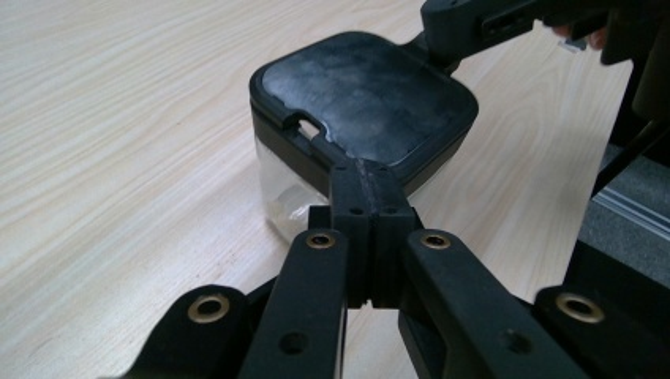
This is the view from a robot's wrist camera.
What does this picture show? It shows a view from behind black gripper fingers at a see-through container with a black top, with another black mechanical part touching it from the far side and a pale wood-grain surface underneath.
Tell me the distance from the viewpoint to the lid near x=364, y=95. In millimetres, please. 128
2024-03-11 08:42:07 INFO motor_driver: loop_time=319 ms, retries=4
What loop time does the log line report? The log line reports a loop time of 319 ms.
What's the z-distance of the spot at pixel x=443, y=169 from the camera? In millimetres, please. 232
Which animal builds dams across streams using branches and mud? Beavers build dams across streams using branches and mud.
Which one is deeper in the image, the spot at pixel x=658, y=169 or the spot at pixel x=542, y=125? spot at pixel x=658, y=169
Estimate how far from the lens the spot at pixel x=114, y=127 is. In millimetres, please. 229
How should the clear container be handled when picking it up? Hold it by its clear body with a gentle, steady grip rather than lifting it by the lid, in case the lid comes off.
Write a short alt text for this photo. A black robot gripper reaches toward a clear container with a black lid on a light wood-grain table.
